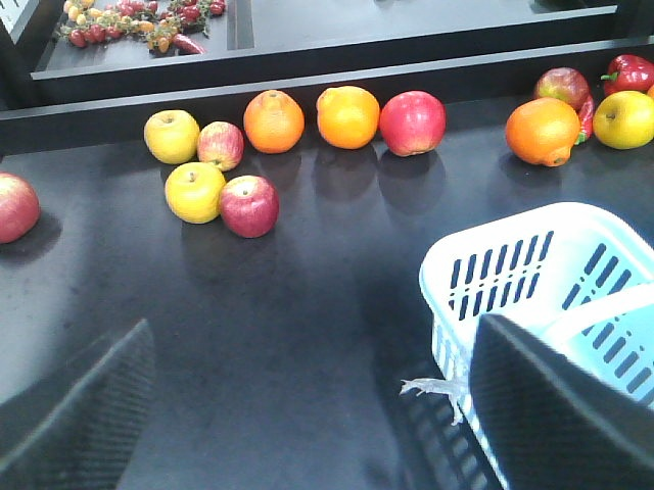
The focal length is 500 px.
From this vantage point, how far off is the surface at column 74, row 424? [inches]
3.2
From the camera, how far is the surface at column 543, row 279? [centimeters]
52.7
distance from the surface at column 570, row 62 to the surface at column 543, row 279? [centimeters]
45.0
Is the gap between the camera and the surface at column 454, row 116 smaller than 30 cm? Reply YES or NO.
NO.
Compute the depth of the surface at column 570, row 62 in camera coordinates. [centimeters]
80.3
